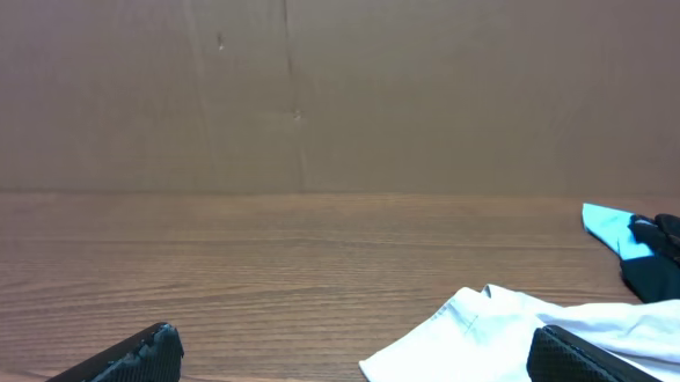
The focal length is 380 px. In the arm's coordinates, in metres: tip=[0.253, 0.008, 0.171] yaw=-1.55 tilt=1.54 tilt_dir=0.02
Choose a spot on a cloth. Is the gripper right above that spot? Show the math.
Cloth: at (448, 372)
Going straight down, the gripper lands: below the picture
Error right in the picture ≈ 0.072 m
Error up in the picture ≈ 0.143 m
Picture right, in the arm's axes = (cos(yaw), sin(yaw)) = (cos(-1.55), sin(-1.55)) = (0.021, -1.000)
Picture up, in the arm's axes = (-sin(yaw), cos(yaw)) = (1.000, 0.021)
Move = error right · picture right + error up · picture up = 0.072 · (0.021, -1.000) + 0.143 · (1.000, 0.021) = (0.145, -0.069) m
Target = tip + move = (0.253, 0.008) + (0.145, -0.069) = (0.398, -0.061) m
Length of the move = √(0.145² + (-0.069)²) = 0.161 m
Lined up (within 0.02 m)? 0.161 ≥ 0.02, so no
